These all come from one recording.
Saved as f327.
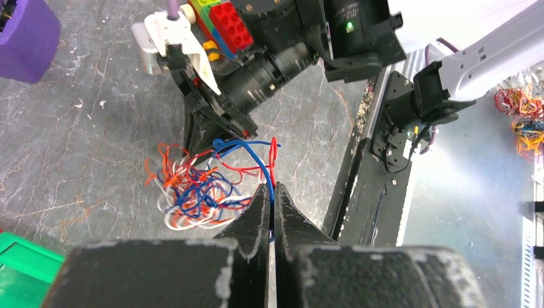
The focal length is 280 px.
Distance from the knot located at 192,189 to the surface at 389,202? Estimated: 342 millimetres.
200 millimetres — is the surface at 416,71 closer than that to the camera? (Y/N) N.
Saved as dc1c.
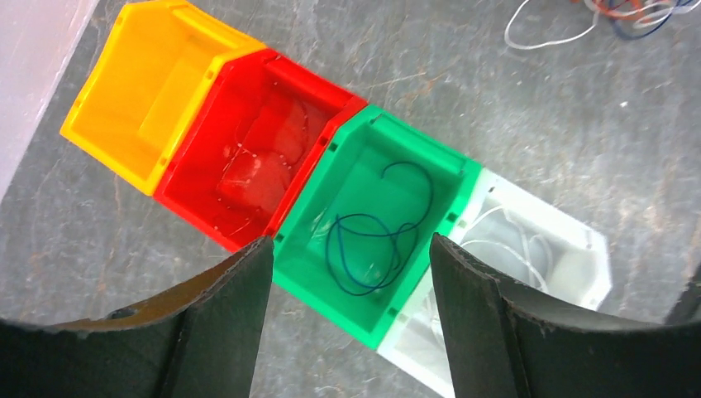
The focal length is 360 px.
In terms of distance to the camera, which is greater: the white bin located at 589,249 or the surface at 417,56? The farther one is the surface at 417,56.
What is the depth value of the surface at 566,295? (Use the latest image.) Roughly 290 millimetres.
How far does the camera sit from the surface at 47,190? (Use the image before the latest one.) Maybe 305 millimetres.
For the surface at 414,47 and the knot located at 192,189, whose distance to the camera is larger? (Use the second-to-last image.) The farther one is the knot located at 192,189.
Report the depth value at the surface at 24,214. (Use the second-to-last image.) It's about 293 millimetres away.
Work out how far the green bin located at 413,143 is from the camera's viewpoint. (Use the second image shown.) Approximately 321 millimetres.
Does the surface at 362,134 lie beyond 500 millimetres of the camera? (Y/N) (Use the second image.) N.
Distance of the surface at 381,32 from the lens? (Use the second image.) It's about 374 millimetres away.
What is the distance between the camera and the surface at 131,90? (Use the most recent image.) Depth: 374 millimetres.
